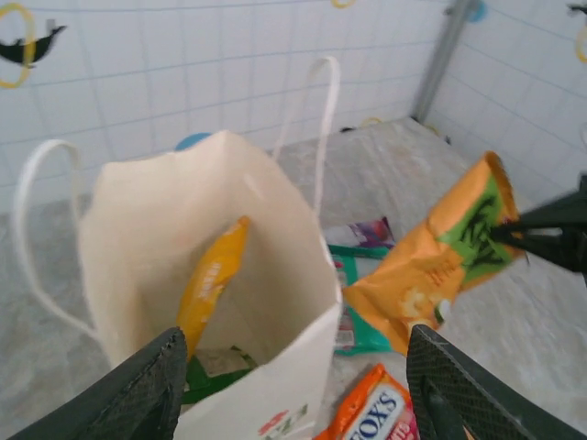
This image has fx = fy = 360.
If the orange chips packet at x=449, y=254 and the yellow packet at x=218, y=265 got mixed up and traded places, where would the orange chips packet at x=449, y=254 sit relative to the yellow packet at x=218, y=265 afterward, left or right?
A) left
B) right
A

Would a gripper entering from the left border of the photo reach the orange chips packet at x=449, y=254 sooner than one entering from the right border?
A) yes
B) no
B

